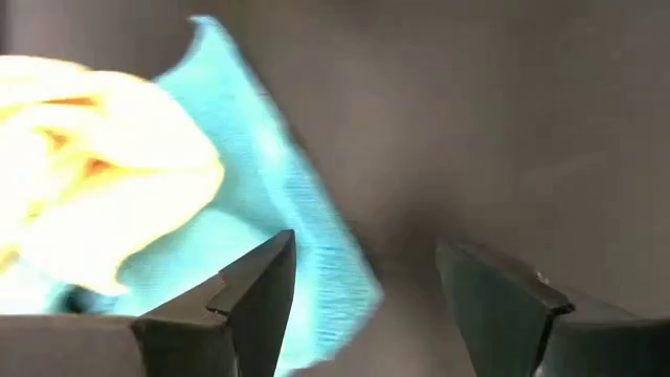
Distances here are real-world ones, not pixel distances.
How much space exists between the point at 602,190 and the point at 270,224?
0.157 metres

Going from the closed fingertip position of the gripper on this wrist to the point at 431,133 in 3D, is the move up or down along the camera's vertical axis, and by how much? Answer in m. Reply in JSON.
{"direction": "up", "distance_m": 0.049}

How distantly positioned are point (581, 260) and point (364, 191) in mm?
105

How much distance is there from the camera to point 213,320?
0.056 metres

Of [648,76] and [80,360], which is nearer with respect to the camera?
[80,360]

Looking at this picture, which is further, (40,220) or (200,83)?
(200,83)

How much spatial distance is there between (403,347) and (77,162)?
0.567 ft

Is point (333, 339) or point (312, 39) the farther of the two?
point (312, 39)

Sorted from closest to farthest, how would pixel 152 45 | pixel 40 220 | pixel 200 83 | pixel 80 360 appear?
pixel 80 360
pixel 40 220
pixel 200 83
pixel 152 45

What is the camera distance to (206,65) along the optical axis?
0.179 m

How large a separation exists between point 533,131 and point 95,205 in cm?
20.4

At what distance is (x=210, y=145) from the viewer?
17.0cm

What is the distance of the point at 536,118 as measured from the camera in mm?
163

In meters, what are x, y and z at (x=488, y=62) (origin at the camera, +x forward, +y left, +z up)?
(0.169, -0.076, 0.065)

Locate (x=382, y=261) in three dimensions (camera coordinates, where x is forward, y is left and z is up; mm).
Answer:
(171, -23, -35)

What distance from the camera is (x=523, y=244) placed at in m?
0.160

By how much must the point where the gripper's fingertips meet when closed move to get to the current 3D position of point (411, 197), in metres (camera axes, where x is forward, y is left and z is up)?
(0.061, -0.027, 0.016)

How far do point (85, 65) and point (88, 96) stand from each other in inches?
3.14

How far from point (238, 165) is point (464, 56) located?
128mm

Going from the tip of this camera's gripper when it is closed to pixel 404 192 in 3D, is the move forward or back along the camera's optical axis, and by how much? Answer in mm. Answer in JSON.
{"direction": "forward", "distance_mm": 62}

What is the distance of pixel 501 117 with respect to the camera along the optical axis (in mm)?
166

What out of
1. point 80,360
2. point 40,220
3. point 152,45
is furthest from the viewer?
point 152,45

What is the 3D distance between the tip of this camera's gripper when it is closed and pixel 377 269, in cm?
6.5

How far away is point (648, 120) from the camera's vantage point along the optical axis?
0.506ft

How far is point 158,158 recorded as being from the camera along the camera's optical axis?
15.8 cm

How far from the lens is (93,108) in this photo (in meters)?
0.156

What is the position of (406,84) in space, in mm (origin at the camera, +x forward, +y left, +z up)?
(176, -36, 56)
